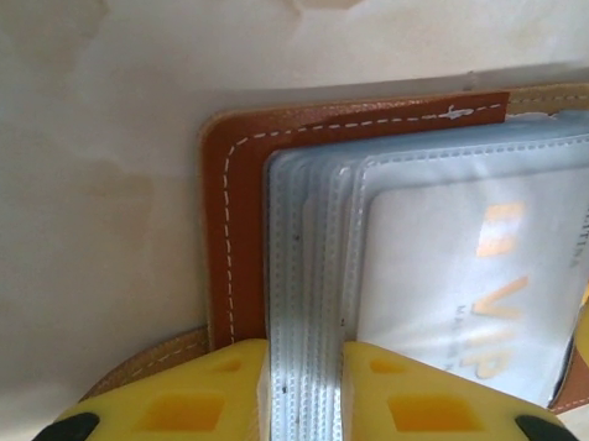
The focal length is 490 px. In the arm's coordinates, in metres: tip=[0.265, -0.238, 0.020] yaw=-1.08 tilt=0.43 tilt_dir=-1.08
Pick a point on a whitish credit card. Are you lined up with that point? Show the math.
Whitish credit card: pixel (484, 258)
Spot straight below the gripper: (306, 364)
Gap right in the image ≈ 0.033 m
Gap up in the image ≈ 0.020 m
Image right, in the arm's axes = (cos(yaw), sin(yaw)) = (cos(-1.08), sin(-1.08)) = (0.471, -0.882)
Image up, in the arm's axes = (-sin(yaw), cos(yaw)) = (0.882, 0.471)
Move = gap right × image right + gap up × image up = 0.033 × (0.471, -0.882) + 0.020 × (0.882, 0.471) = (0.033, -0.020) m
New position = tip + move = (0.265, -0.238) + (0.033, -0.020) = (0.298, -0.258) m
Length of the move = √(0.033² + (-0.020)²) = 0.039 m
Lined up (within 0.02 m)? 0.039 ≥ 0.02, so no
